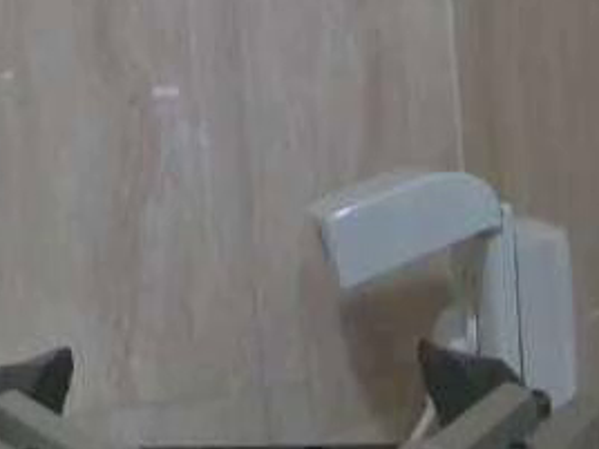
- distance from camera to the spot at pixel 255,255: 592 mm
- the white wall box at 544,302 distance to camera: 477 mm
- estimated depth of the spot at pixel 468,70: 598 mm
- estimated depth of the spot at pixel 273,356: 593 mm
